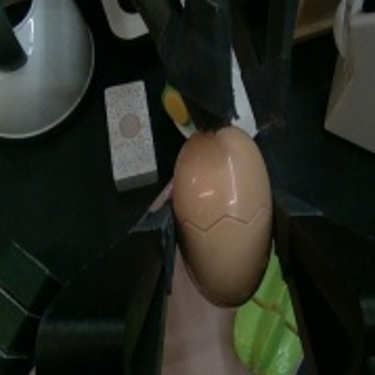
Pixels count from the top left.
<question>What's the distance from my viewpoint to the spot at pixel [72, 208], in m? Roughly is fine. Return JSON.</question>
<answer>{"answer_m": 0.29}</answer>
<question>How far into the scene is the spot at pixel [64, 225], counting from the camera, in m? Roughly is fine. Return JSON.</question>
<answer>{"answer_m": 0.28}</answer>
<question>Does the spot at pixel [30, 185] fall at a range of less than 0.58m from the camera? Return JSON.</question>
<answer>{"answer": true}</answer>
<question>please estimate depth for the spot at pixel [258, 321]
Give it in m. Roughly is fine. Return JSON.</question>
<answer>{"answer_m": 0.23}</answer>
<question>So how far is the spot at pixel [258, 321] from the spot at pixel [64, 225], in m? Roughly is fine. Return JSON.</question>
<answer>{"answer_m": 0.17}</answer>
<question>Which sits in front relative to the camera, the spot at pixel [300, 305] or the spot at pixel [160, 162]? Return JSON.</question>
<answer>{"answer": "spot at pixel [300, 305]"}</answer>
